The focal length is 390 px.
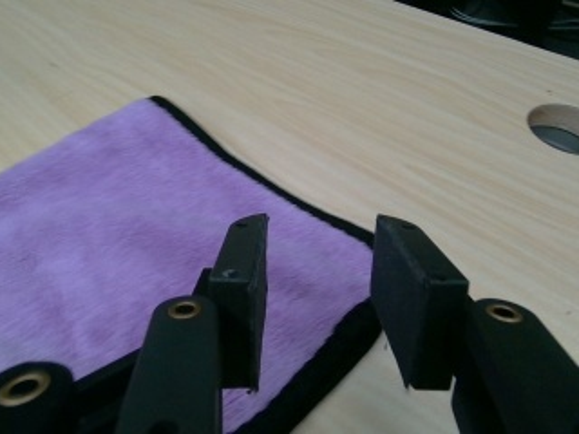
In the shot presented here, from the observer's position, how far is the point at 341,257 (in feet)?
0.60

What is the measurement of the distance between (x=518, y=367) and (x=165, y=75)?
0.968 ft

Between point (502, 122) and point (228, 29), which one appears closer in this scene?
point (502, 122)

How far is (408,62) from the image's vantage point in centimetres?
29.9

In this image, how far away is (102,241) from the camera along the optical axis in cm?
18.6

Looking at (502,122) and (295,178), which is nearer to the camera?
(295,178)

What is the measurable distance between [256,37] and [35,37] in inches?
7.48

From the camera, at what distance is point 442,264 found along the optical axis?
78mm

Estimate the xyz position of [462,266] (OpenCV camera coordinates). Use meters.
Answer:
(0.082, 0.024, 0.188)

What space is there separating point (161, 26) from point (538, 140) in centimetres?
30.5

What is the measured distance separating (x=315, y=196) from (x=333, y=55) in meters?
0.15

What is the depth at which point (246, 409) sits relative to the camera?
0.15 meters

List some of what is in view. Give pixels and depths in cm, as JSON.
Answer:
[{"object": "purple fleece cloth", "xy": [80, 263], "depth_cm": 17.9}, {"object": "pale wooden counter", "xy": [333, 100], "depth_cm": 26.9}]

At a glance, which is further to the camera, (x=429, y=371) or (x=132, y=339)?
(x=132, y=339)

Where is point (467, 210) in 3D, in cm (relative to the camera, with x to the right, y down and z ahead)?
(9.4, -0.3, 20.9)

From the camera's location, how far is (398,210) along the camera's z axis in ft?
0.69

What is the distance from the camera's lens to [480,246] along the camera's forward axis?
19.5cm

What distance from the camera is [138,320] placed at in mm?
162
